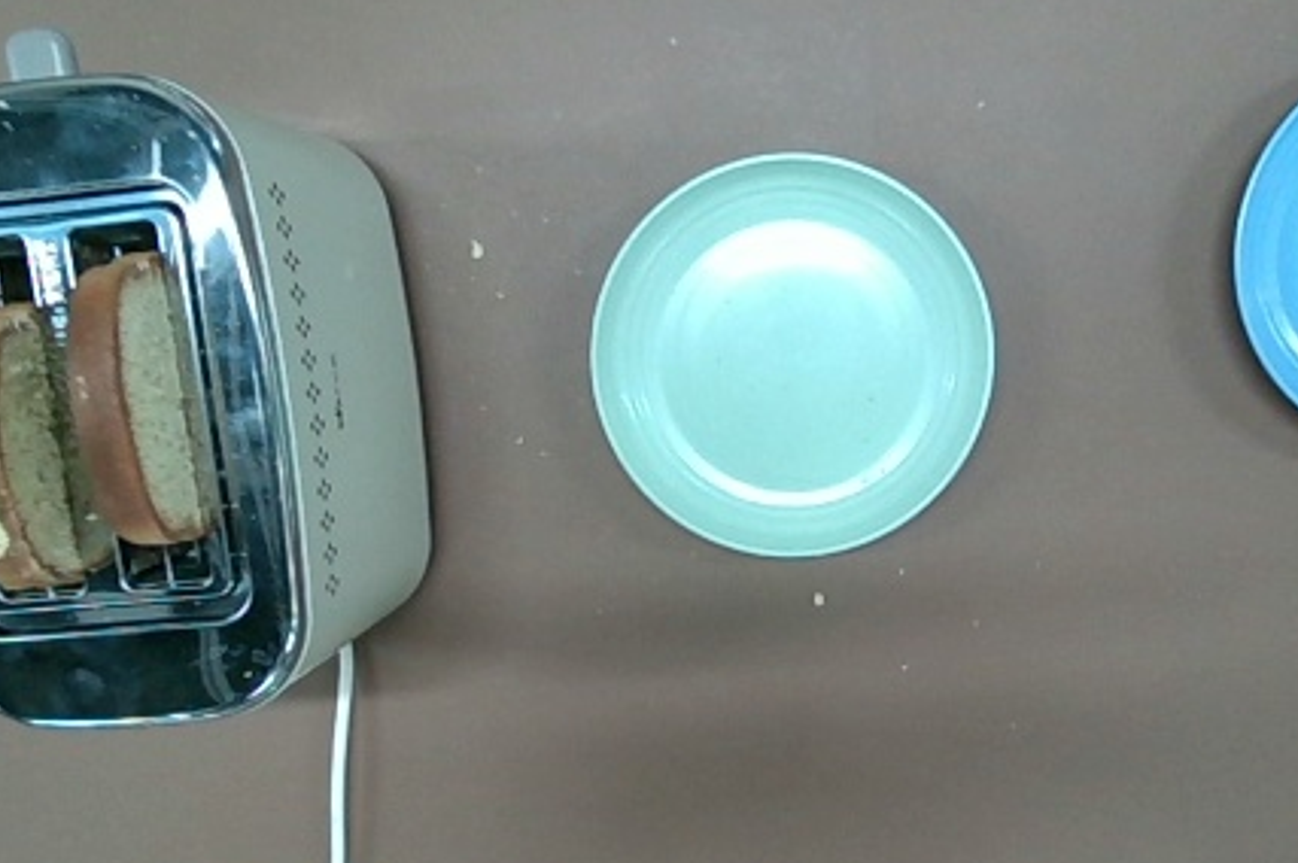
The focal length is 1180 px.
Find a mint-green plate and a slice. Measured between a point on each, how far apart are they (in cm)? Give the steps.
Mint-green plate: pixel (791, 326), depth ≈ 59.7 cm
Slice: pixel (138, 408), depth ≈ 40.9 cm
Difference in the image plane ≈ 24.5 cm
Depth difference = 59.7 - 40.9 = 18.8 cm
Straight-line distance = √(difference in the image plane² + depth difference²) = √(24.5² + 18.8²) = 30.9 cm
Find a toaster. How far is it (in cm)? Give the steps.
Location: (1, 189)
Edges: (101, 78), (207, 716)
Apparent span = √((207 - 101)² + (716 - 78)²) = 647 px
Real span ≈ 24.4 cm
Distance = focal length · real span / apparent span = 1180 · 24.4 / 647 = 44.5 cm
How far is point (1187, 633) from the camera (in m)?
0.614
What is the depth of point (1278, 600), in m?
0.608
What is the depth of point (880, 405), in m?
0.599
